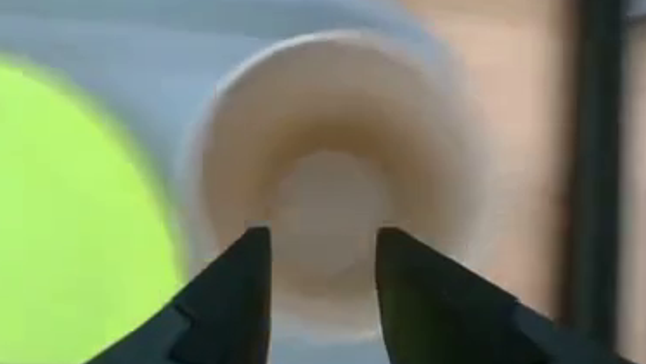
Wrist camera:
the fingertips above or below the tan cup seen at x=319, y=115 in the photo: below
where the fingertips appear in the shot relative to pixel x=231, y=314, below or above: above
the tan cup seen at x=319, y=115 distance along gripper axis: 12.0 cm
